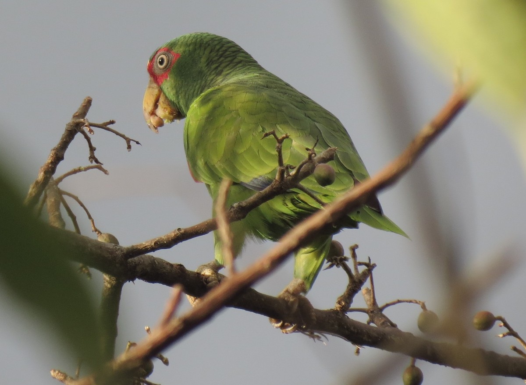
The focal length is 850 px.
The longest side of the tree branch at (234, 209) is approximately 17 cm.
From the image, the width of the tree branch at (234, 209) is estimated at 1 cm.
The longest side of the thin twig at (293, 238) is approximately 23 cm.
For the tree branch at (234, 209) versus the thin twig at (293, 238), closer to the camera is the thin twig.
